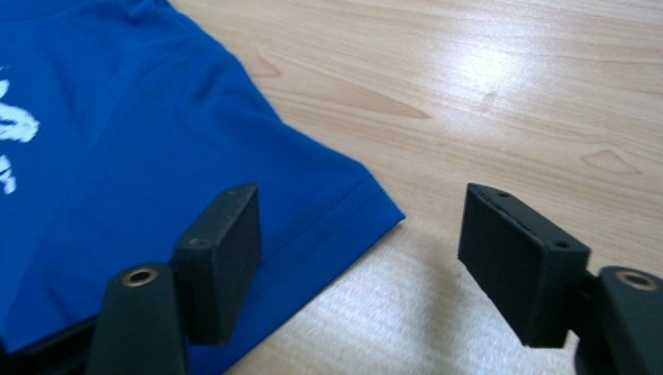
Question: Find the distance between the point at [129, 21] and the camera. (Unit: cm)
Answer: 17 cm

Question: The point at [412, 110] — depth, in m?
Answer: 0.15 m

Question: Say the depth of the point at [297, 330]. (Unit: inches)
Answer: 4 in

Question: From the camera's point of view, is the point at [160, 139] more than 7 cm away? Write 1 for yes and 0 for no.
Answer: 1

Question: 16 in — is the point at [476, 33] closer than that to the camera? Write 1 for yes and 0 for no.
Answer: 1

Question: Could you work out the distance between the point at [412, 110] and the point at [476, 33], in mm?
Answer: 68 mm

